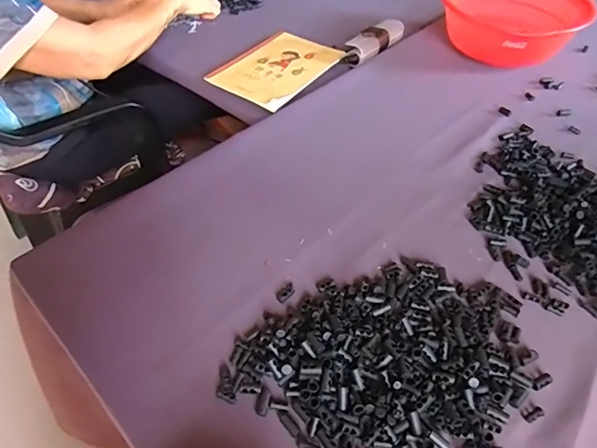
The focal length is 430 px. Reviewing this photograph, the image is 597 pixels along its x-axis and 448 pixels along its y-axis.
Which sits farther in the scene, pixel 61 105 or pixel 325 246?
pixel 61 105

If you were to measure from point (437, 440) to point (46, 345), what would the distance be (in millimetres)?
452

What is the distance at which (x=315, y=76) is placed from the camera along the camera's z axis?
28.34 inches

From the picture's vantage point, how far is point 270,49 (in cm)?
77.9

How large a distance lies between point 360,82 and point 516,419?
53.0cm

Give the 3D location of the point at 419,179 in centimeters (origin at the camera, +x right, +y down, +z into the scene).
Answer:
(15.6, -5.7, 54.9)

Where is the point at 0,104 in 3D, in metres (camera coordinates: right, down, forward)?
(-0.466, -0.186, 0.668)

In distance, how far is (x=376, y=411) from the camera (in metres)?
0.346

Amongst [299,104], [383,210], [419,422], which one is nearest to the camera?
[419,422]

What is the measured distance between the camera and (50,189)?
2.522ft

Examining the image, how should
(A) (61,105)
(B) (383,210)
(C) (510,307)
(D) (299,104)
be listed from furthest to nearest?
(A) (61,105) → (D) (299,104) → (B) (383,210) → (C) (510,307)

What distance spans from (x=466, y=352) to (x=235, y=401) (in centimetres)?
20.8

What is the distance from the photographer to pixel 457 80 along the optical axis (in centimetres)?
71.7

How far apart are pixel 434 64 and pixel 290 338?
58.8cm

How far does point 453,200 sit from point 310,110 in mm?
251

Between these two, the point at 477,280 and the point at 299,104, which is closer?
the point at 477,280

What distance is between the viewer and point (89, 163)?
2.595 ft

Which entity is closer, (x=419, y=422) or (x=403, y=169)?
(x=419, y=422)

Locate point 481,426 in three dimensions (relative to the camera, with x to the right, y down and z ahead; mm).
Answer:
(149, 164, 347)

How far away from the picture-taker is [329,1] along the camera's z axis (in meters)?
0.985

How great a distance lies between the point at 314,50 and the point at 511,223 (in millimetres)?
487

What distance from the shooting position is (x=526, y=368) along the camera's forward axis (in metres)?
0.383

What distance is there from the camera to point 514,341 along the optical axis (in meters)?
0.401
